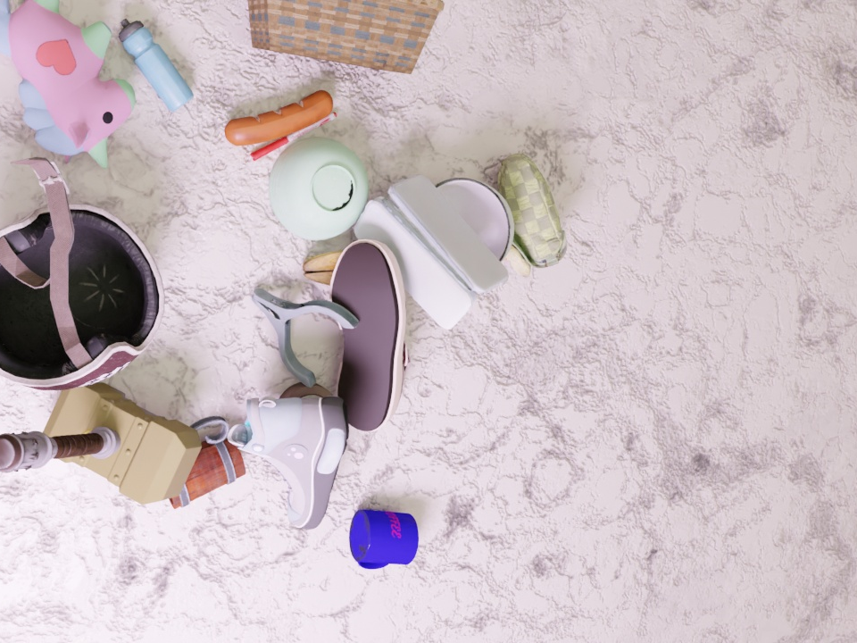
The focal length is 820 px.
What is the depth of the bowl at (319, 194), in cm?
117.2
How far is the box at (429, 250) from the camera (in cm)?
117.0
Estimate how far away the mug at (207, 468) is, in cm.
116.7
